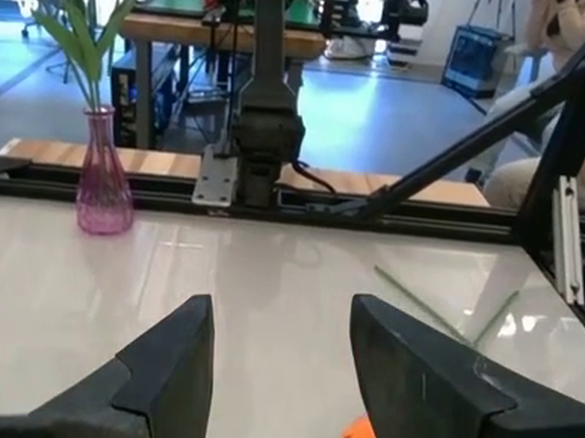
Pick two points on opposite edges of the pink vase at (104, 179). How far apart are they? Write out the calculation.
Real span ≈ 15.1 cm
Endpoints: (104, 106), (104, 234)
Apparent span = 234 - 106 = 128 px
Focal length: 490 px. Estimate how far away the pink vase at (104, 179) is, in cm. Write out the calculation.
Depth = focal length · real span / apparent span = 490 · 15.1 / 128 = 57.8 cm
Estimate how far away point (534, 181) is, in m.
0.61
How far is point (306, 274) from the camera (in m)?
0.56
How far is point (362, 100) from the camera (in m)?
4.06
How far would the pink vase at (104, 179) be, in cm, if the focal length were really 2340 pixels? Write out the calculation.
Depth = focal length · real span / apparent span = 2340 · 15.1 / 128 = 276.0 cm
